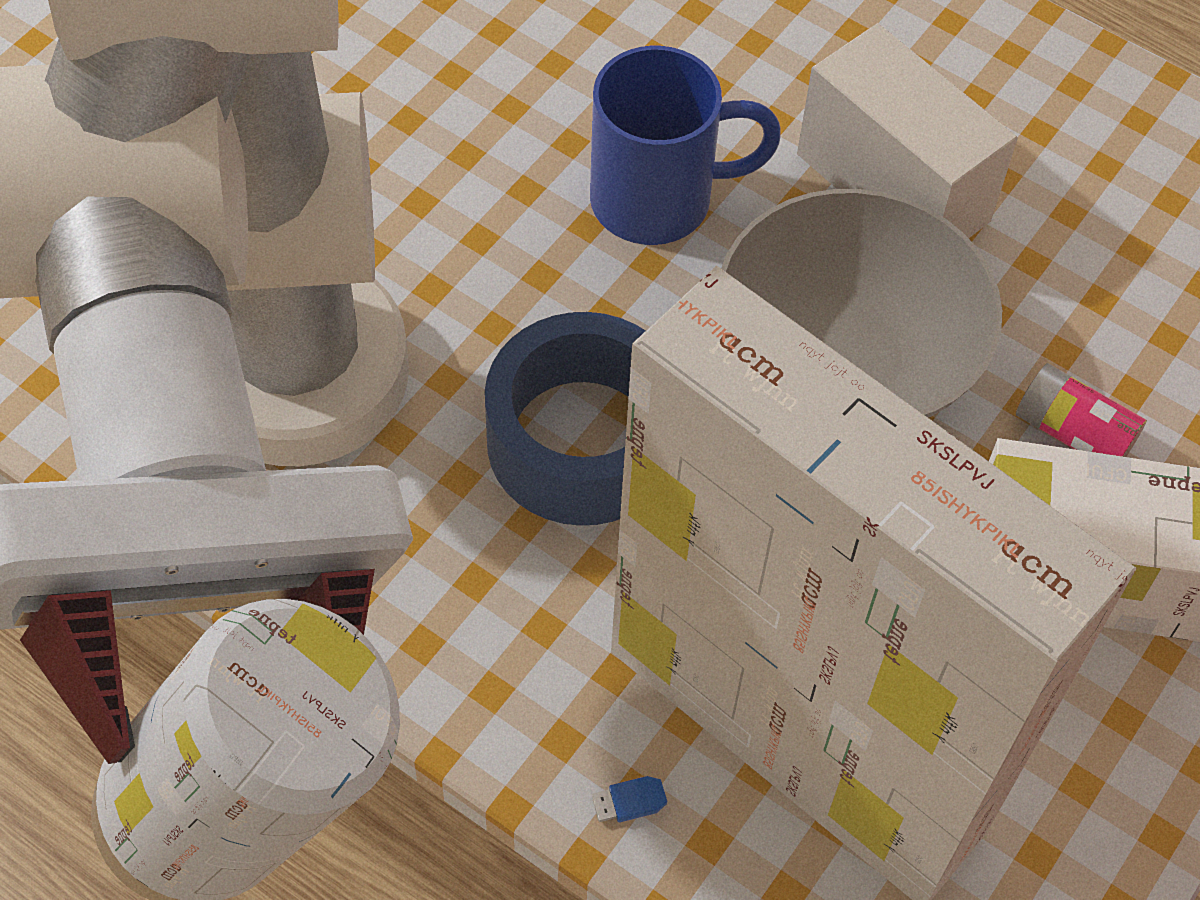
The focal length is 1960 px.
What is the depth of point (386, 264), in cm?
111.9
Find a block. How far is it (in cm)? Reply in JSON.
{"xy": [903, 131], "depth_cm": 107.8}
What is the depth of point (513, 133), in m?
1.17
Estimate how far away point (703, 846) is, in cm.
94.8
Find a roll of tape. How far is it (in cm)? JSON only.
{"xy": [536, 373], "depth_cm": 105.6}
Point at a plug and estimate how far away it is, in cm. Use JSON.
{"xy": [630, 799], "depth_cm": 95.2}
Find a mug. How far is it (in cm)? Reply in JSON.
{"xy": [663, 172], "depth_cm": 107.4}
